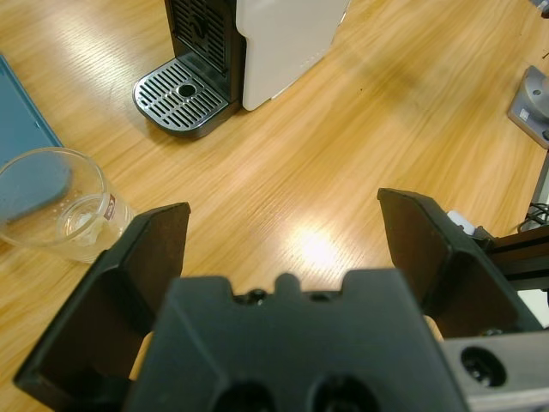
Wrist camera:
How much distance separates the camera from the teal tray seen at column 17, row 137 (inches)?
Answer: approx. 9.7 inches
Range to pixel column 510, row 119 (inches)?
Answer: approx. 17.0 inches
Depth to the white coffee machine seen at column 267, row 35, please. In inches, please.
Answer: approx. 9.2 inches
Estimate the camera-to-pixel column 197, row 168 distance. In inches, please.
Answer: approx. 11.1 inches
